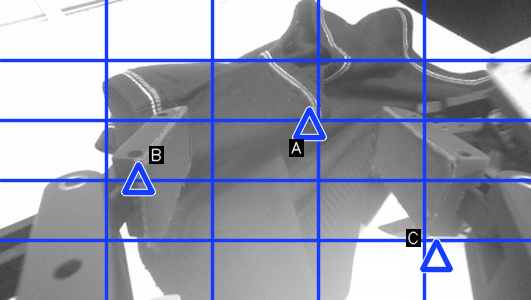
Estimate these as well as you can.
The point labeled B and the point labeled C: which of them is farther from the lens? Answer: point labeled C
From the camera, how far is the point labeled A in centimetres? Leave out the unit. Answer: 22.7
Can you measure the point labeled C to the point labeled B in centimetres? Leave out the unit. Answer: 24.3
